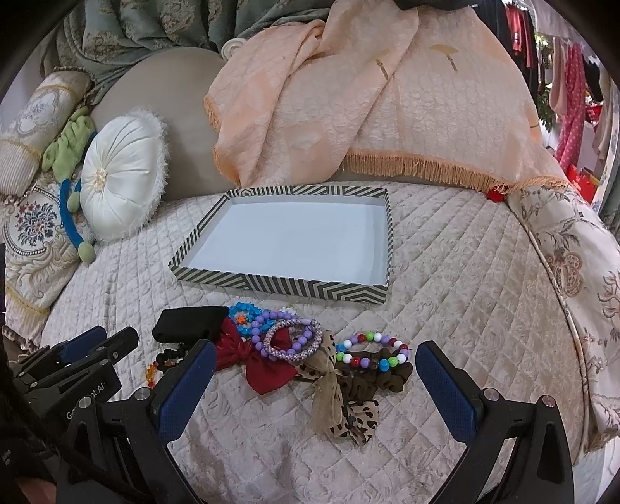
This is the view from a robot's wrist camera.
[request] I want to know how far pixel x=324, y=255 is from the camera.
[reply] 34.9 cm
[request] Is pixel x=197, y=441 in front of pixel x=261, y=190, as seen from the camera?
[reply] Yes
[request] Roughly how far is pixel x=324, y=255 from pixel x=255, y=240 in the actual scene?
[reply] 12.6 cm
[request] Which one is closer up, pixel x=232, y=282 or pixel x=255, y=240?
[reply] Pixel x=232, y=282
